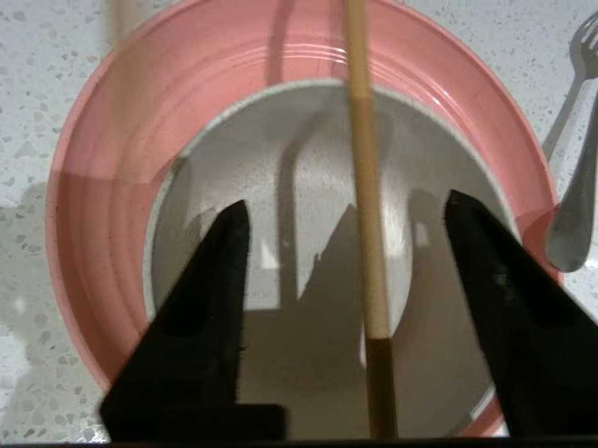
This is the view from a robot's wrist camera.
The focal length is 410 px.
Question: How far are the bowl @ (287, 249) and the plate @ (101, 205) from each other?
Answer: 69 mm

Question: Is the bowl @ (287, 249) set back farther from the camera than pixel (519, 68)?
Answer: No

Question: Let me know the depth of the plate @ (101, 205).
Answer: 143 mm

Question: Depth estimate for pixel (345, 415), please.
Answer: 149 mm

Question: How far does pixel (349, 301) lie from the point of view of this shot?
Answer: 162 mm

